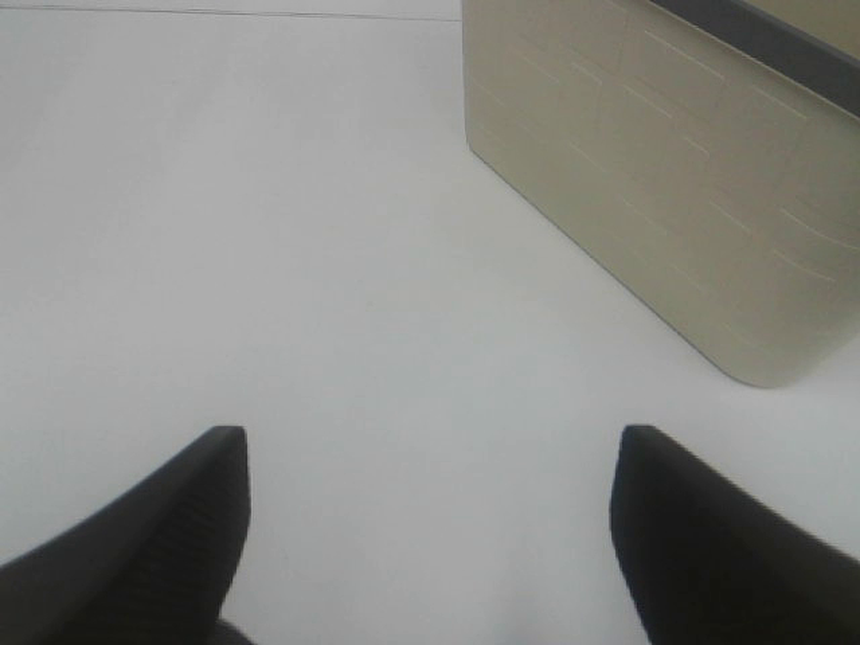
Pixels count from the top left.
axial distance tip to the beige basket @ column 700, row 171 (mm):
241
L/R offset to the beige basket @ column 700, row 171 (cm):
right 14.3
